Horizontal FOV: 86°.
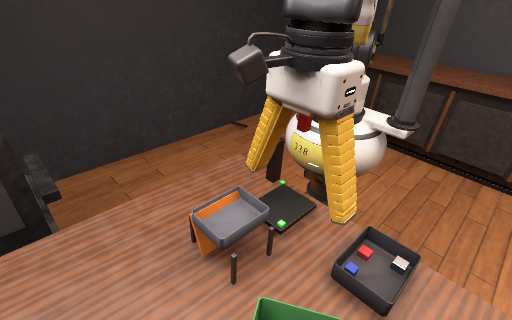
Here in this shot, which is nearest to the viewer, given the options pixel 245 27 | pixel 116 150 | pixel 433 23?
pixel 433 23

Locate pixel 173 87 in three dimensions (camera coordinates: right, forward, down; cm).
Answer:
(-73.3, 243.5, -64.4)

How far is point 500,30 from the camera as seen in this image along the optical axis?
2.349 m

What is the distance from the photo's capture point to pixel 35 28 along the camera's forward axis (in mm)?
1639

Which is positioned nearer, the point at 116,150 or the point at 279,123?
the point at 279,123

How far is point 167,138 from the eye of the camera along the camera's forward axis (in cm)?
261.1

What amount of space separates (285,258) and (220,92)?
240.9 cm

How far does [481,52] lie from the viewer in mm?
2484

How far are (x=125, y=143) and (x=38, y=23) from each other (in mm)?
989

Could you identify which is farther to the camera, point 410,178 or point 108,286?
point 410,178

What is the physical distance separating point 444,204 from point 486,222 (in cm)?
26.7

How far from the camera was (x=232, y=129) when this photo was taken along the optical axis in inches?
117.83

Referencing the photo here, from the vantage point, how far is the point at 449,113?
239.0 cm

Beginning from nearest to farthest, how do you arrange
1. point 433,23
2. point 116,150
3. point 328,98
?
1. point 328,98
2. point 433,23
3. point 116,150

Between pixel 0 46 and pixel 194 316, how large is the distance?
1945mm

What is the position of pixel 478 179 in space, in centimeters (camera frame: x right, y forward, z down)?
(190.8, 235.0, 16.7)

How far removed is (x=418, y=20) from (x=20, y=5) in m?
3.233

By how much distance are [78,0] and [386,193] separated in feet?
8.318

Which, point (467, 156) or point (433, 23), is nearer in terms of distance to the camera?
point (433, 23)

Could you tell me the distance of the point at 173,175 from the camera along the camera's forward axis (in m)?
2.219

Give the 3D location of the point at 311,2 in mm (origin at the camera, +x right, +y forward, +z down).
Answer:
(45, 224, -128)

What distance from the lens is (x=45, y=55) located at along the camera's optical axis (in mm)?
1724

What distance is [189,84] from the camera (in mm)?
2536
